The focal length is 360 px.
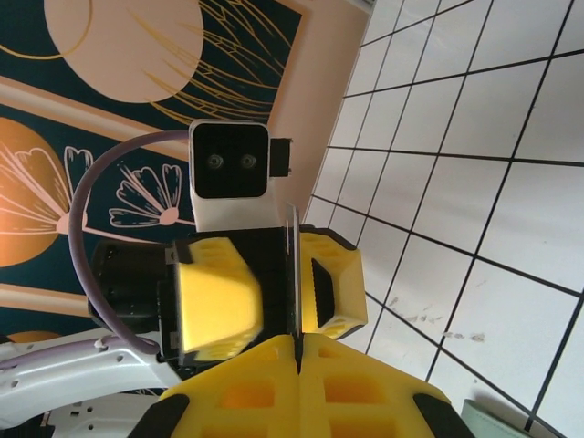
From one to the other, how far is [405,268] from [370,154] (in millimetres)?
208

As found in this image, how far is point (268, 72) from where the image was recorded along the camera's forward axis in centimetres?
71.6

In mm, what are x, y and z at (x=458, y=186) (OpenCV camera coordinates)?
(185, -40, 397)

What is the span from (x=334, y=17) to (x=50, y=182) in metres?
0.633

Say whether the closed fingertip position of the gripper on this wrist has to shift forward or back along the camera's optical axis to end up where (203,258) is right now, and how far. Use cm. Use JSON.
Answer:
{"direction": "forward", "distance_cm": 5.1}

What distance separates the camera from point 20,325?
67.0 cm

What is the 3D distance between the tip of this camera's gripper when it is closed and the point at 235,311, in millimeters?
39

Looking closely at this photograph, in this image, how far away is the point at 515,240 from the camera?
1.066ft

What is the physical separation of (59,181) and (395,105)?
590mm

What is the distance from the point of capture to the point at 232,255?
0.151 meters

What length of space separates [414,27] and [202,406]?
24.36 inches

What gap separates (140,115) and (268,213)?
0.548 metres

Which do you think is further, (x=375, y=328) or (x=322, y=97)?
(x=322, y=97)

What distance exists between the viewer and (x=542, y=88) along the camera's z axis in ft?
1.102

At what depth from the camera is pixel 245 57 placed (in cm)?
69.5

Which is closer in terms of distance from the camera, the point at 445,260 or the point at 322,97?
the point at 445,260

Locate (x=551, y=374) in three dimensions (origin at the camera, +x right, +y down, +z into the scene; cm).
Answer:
(19.9, 11.6, 27.3)

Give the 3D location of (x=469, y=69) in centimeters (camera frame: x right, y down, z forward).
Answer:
(21.1, -18.1, 42.3)

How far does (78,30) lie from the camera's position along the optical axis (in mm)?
601

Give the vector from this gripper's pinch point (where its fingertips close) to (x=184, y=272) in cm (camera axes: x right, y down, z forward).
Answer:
(-4.2, -1.6, 4.1)

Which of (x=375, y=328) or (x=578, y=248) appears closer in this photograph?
(x=578, y=248)

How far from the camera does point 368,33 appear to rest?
67.4cm

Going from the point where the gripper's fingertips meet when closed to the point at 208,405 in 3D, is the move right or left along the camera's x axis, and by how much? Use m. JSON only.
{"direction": "left", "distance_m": 0.016}

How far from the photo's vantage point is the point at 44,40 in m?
0.590

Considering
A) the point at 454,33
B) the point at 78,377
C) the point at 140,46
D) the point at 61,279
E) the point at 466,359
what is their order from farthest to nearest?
the point at 61,279
the point at 140,46
the point at 454,33
the point at 466,359
the point at 78,377

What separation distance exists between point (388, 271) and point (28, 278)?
0.642m

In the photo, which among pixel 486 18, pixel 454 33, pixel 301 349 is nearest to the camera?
pixel 301 349
